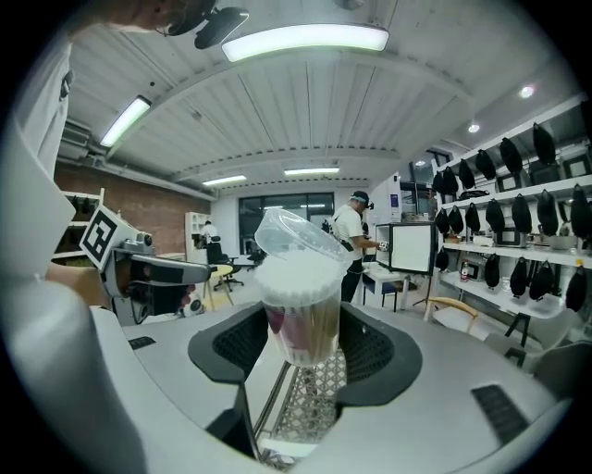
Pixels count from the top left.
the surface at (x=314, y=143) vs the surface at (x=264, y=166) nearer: the surface at (x=314, y=143)
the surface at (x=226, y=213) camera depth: 4.68 m
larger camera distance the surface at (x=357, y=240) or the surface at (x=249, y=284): the surface at (x=249, y=284)
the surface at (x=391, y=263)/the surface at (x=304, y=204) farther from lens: the surface at (x=304, y=204)
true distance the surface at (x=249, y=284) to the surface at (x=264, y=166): 2.88 m
